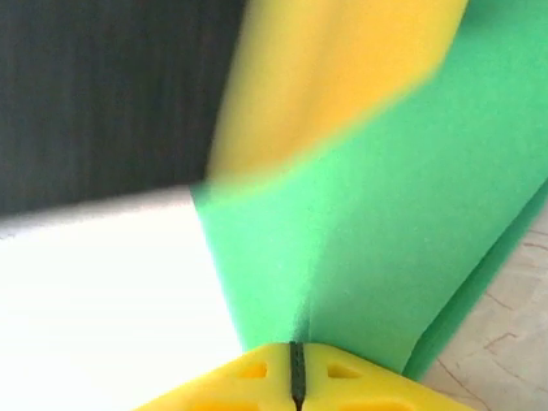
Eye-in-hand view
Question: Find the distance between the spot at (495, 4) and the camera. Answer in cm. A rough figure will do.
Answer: 6 cm

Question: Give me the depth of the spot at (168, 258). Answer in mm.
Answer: 111 mm

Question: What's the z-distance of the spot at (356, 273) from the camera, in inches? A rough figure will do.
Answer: 3 in

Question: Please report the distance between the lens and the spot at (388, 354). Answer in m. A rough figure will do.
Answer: 0.08 m

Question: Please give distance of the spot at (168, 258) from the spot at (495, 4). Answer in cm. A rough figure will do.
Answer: 8 cm

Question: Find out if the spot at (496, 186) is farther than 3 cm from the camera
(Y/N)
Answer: Y

